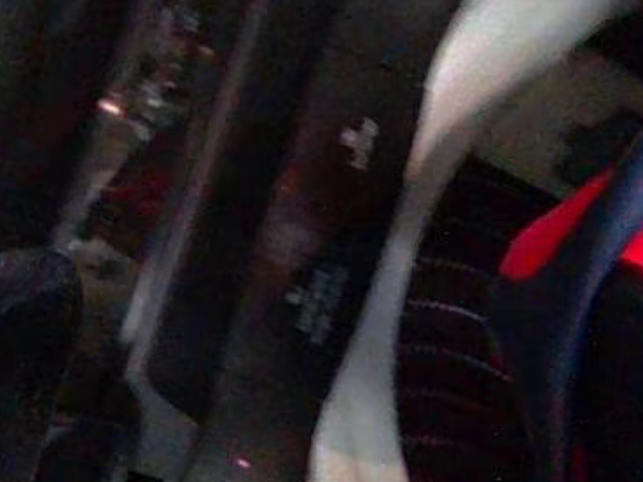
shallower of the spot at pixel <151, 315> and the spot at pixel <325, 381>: the spot at pixel <151, 315>
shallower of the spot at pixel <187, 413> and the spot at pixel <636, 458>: the spot at pixel <636, 458>
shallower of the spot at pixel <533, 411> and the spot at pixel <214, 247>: the spot at pixel <533, 411>
